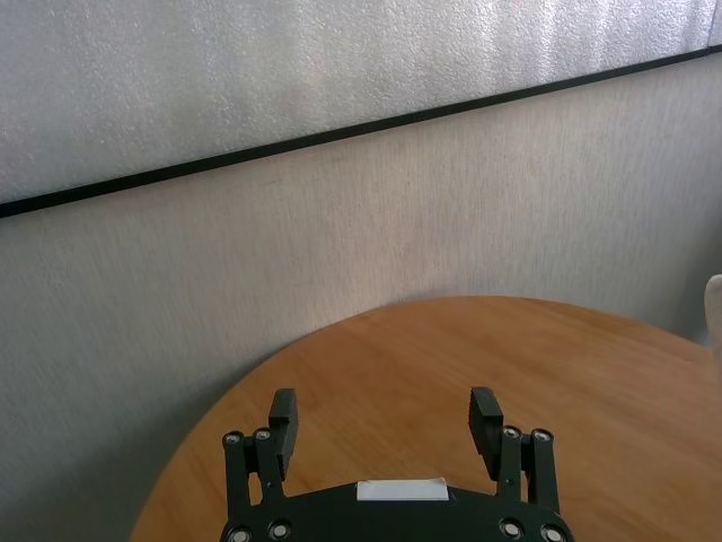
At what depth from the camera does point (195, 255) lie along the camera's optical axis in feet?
1.56

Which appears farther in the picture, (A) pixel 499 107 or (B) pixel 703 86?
(B) pixel 703 86

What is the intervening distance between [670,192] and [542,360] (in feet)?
1.77

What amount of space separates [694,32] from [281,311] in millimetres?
701

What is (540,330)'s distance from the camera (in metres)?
0.52

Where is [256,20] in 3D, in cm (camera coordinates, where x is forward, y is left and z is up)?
(39.4, 8.9, 22.8)

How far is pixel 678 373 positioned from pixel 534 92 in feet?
1.18

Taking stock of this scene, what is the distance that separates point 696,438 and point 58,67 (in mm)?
606

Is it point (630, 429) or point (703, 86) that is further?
point (703, 86)

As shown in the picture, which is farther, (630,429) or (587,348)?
(587,348)

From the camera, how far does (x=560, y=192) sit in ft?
2.20

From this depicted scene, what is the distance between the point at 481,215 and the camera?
2.049 ft

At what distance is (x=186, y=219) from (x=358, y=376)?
249 millimetres

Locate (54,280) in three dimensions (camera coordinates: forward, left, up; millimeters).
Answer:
(427, 293, -5)

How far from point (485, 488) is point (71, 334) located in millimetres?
426

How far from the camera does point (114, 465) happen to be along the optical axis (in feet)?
1.75

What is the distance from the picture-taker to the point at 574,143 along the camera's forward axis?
0.64 meters

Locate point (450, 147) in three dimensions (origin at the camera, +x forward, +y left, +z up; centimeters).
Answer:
(55.7, -12.0, 16.2)

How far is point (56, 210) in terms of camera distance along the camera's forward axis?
40.5cm

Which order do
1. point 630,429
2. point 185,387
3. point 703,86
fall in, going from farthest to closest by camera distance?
point 703,86 → point 185,387 → point 630,429

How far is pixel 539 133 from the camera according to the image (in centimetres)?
60.8

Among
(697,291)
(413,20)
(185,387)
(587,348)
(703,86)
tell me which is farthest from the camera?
(697,291)

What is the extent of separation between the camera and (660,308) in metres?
0.94
